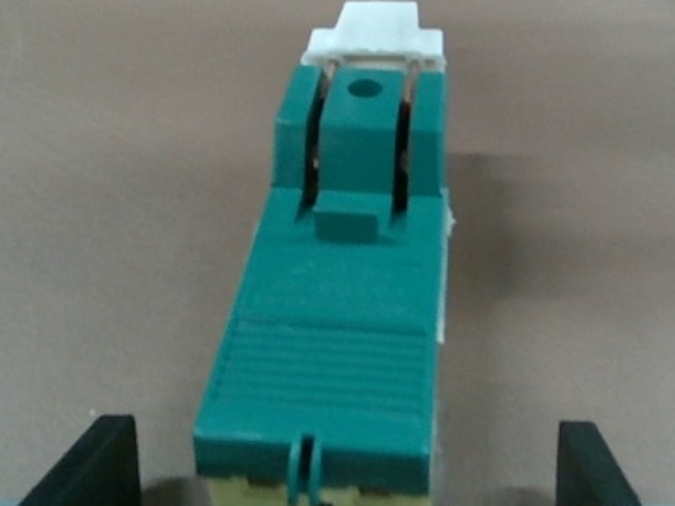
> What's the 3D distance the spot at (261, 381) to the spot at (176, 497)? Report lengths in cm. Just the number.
3.6
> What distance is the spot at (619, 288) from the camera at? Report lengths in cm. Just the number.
19.2
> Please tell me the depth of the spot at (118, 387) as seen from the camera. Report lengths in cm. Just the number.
17.8
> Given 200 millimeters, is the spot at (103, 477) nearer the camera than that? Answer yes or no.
Yes.
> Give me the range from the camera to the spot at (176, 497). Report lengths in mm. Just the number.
157
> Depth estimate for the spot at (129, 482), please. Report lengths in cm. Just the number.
15.4
